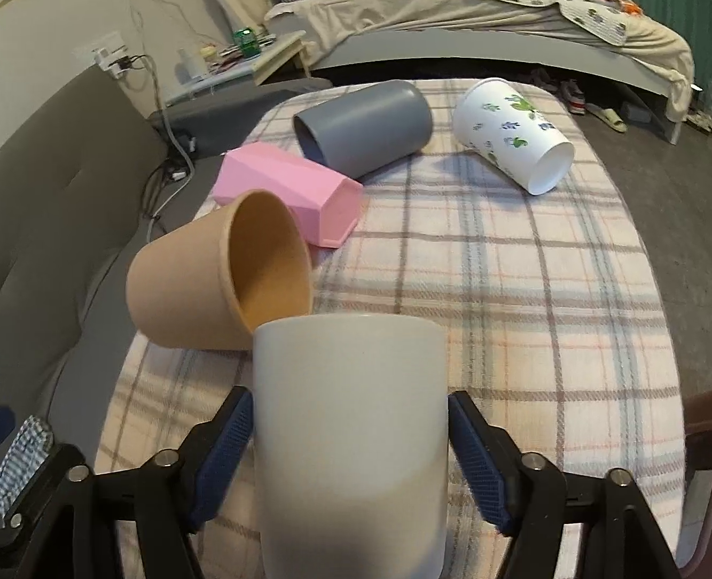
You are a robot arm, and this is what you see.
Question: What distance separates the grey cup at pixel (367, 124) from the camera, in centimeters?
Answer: 22.7 cm.

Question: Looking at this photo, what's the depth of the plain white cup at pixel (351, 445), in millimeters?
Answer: 83 mm.

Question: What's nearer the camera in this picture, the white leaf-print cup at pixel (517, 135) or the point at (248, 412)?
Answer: The point at (248, 412).

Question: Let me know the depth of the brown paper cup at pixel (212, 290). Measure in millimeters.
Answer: 135 mm.

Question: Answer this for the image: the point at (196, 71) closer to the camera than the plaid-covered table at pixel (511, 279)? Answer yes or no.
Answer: No.

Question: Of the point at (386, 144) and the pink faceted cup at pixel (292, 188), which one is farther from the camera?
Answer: The point at (386, 144).

